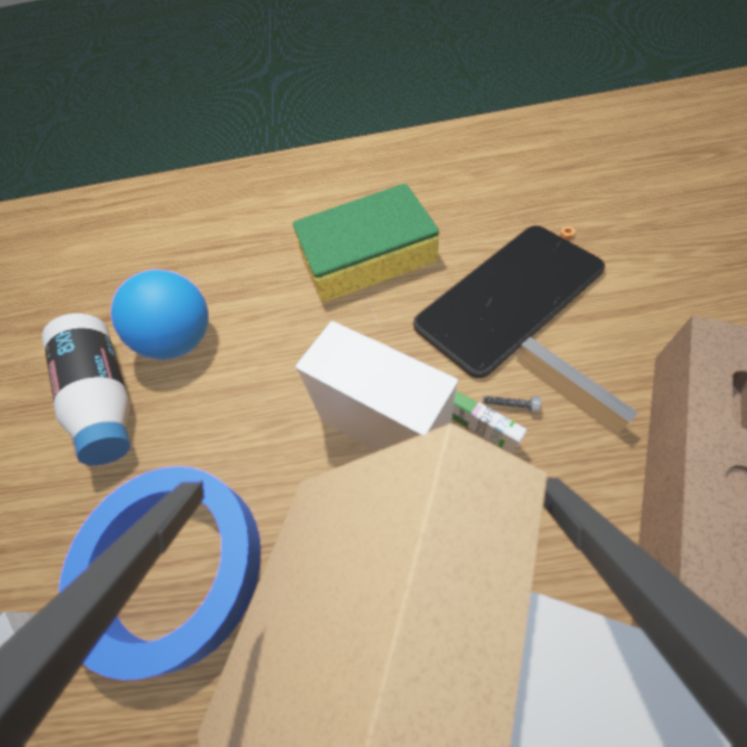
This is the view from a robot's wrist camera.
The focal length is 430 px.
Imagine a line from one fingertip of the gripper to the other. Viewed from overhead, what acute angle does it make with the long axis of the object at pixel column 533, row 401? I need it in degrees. 11°
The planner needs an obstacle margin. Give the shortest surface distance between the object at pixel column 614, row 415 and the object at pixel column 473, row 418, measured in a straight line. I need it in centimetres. 5 cm
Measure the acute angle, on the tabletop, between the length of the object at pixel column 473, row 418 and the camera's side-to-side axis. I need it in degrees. 37°
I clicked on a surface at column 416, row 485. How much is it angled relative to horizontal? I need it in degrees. 59°
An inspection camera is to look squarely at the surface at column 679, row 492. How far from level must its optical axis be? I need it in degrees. 2°
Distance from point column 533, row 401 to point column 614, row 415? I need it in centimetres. 4 cm
